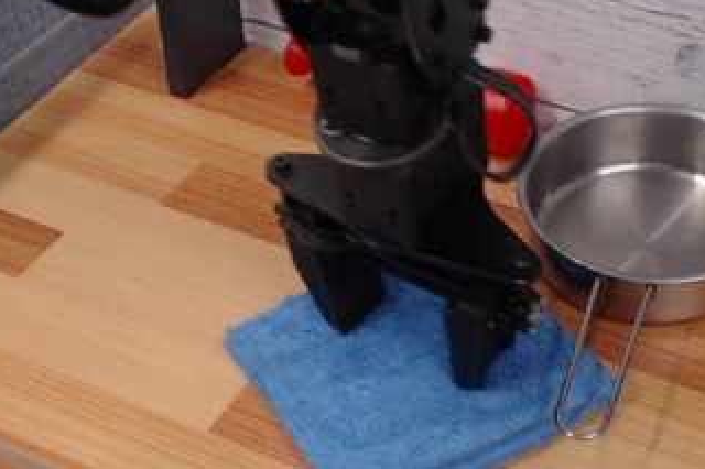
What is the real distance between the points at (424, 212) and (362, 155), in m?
0.035
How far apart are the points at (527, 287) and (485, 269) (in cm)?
1.4
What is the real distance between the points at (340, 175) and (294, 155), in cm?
4.5
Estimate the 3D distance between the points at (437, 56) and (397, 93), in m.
0.015
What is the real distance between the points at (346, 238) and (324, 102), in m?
0.076
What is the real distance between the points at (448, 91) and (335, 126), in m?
0.036
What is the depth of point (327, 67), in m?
0.367
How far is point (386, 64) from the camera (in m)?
0.354
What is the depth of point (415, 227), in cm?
40.8
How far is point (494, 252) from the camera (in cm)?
41.4
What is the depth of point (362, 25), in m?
0.363
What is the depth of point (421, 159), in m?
0.383
